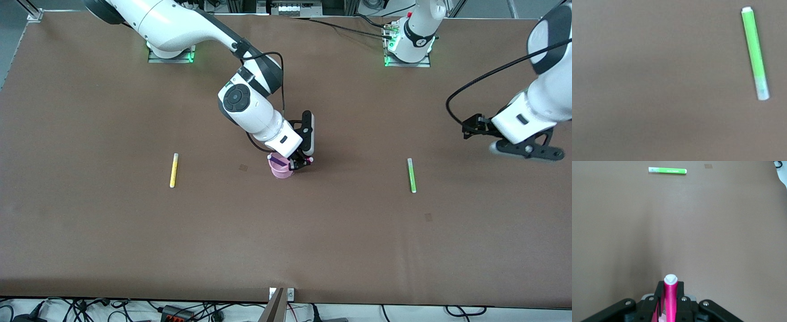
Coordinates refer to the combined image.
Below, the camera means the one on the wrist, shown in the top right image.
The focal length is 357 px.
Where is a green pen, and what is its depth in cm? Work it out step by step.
Position in the image: (755, 53)
Opposite edges: (746, 6), (764, 99)
Size in pixels = √((764 - 746)² + (99 - 6)²) = 95 px
Actual size ≈ 13.5 cm
Distance from the camera = focal length × actual size / size in pixels = 357 × 13.5 / 95 = 50.7 cm
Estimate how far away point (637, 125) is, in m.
0.537
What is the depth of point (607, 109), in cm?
53.5
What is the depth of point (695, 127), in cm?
53.2
